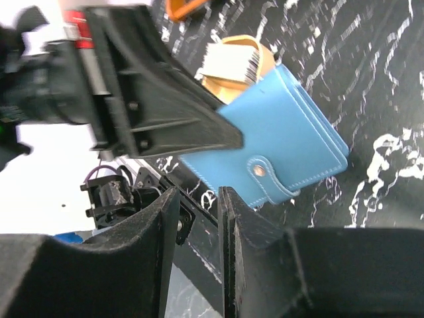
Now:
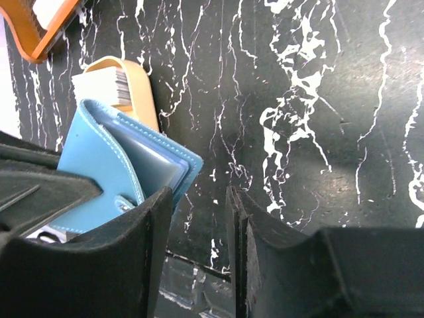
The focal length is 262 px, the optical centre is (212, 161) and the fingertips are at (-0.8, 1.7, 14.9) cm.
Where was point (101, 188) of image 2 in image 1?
[243, 143]
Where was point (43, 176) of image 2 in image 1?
[208, 113]
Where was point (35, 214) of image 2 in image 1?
[179, 141]
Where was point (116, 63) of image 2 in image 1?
[255, 44]
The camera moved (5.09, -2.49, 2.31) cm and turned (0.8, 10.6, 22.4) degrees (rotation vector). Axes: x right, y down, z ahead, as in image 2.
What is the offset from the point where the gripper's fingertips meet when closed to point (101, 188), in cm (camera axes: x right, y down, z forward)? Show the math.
Same point in image 1: (243, 143)
Lens distortion: small
Without the rotation = (243, 143) rotated by (-0.8, -10.6, -22.4) degrees = (187, 146)
Shift in x = 187 - 101 = 86 px
Pixels from centre = 187 - 212 = -25 px
Depth = (focal length * move right - pixels from centre * move ahead) / shift = (262 * 5.09 - (-25) * 2.31) / 86 = (1333.58 - (-57.75)) / 86 = 1391.33 / 86 = 16.2 cm
Right of the camera = (x - centre x) * depth / focal length = (101 - 212) * 16.2 / 262 = -6.9 cm
Down from the camera = (y - centre y) * depth / focal length = (188 - 161) * 16.2 / 262 = 1.7 cm
From the fingertips = (right, down, depth) - fingertips = (-6.9, 1.7, 16.2) - (-0.8, 1.7, 14.9) = (-6.1, 0.0, 1.3) cm
If I closed now, would that point be between the fingertips? no
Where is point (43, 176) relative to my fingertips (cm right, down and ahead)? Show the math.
Same point in image 1: (208, 113)
Lens distortion: small
Without the rotation = (208, 113) rotated by (-0.8, -10.6, -22.4) degrees = (142, 130)
Shift in x = 142 - 43 = 99 px
Pixels from centre = 142 - 212 = -70 px
Depth = (focal length * move right - pixels from centre * move ahead) / shift = (262 * 5.09 - (-70) * 2.31) / 99 = (1333.58 - (-161.7)) / 99 = 1495.28 / 99 = 15.1 cm
Right of the camera: about -9.9 cm
Down from the camera: about 0.9 cm
From the fingertips = (right, down, depth) - fingertips = (-9.9, 0.9, 15.1) - (-0.8, 1.7, 14.9) = (-9.1, -0.8, 0.2) cm
If I closed now, would that point be between the fingertips? no
